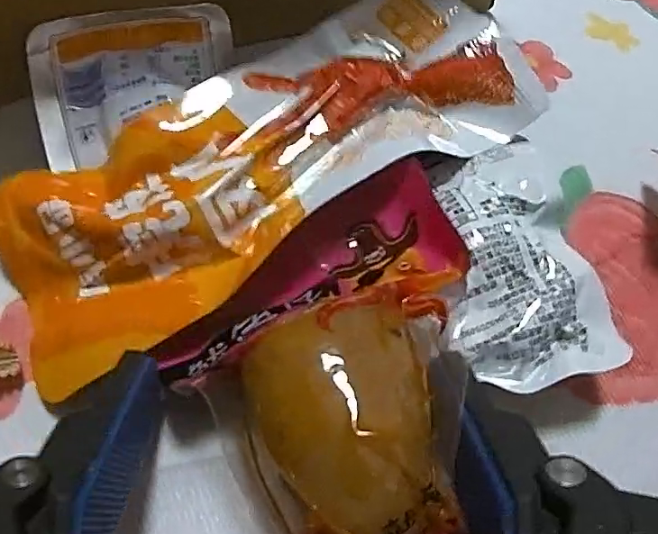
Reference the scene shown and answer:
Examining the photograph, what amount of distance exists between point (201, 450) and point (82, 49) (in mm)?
122

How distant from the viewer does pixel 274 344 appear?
0.107 meters

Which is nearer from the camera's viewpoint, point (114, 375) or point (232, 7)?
point (114, 375)

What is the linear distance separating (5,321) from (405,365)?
0.105 m

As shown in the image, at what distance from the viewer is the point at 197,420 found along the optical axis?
0.406ft

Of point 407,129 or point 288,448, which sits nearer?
point 288,448

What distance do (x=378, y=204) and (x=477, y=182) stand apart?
2.9 cm

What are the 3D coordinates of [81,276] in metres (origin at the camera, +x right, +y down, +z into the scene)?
(-0.059, 0.003, 0.124)

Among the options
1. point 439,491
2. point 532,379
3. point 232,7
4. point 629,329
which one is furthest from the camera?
point 232,7

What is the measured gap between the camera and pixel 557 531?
0.221ft

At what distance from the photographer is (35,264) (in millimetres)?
124

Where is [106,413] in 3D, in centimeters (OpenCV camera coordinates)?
(-3.8, 2.6, 8.9)

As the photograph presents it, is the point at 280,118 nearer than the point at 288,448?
No

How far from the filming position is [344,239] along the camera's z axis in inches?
5.32

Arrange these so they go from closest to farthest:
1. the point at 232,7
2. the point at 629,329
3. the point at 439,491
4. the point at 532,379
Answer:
the point at 439,491
the point at 532,379
the point at 629,329
the point at 232,7

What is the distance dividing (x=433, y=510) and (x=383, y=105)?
0.109 m

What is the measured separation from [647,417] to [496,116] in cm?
9.8

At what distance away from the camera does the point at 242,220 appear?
0.432 feet

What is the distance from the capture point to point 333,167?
5.56 inches

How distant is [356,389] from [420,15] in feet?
0.422

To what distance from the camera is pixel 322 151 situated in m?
0.145

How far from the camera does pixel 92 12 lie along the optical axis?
0.153m

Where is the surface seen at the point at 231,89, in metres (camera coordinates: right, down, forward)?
(-0.027, -0.050, 0.149)
